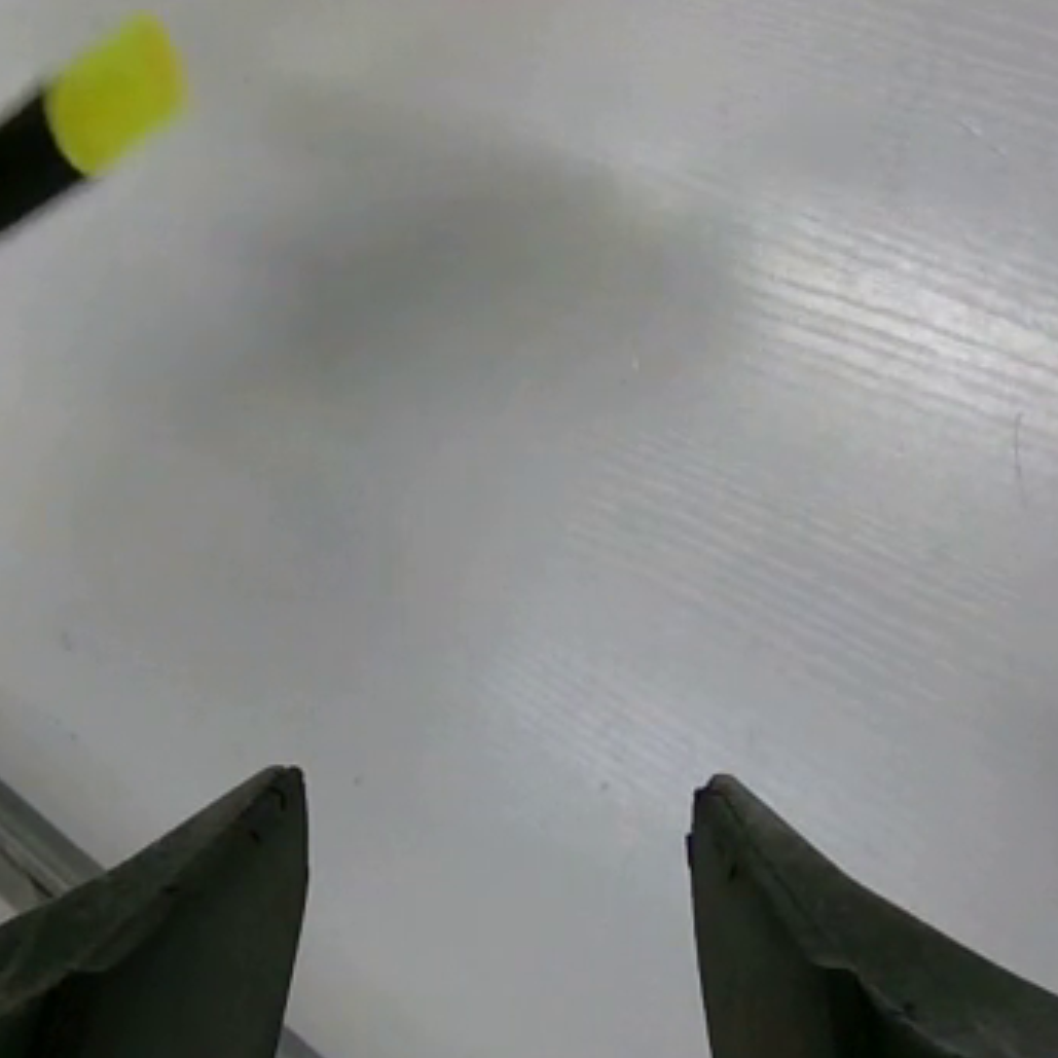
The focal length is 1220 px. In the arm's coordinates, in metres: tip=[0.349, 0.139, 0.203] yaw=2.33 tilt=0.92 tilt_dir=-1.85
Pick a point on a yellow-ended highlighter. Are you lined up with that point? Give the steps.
Yellow-ended highlighter: at (121, 94)
Going straight down, the gripper lands at: (937, 651)
Error right in the picture ~ -0.163 m
Error up in the picture ~ 0.133 m
Picture right, in the arm's axes = (cos(yaw), sin(yaw)) = (cos(2.33), sin(2.33)) = (-0.688, 0.725)
Picture up, in the arm's axes = (-sin(yaw), cos(yaw)) = (-0.725, -0.688)
Move = error right * picture right + error up * picture up = -0.163 * (-0.688, 0.725) + 0.133 * (-0.725, -0.688) = (0.016, -0.210) m
Target = tip + move = (0.349, 0.139) + (0.016, -0.210) = (0.365, -0.071) m
Distance to move = sqrt(0.016**2 + (-0.210)**2) = 0.211 m
Lined up (within 0.02 m)? 0.211 >= 0.02, so no
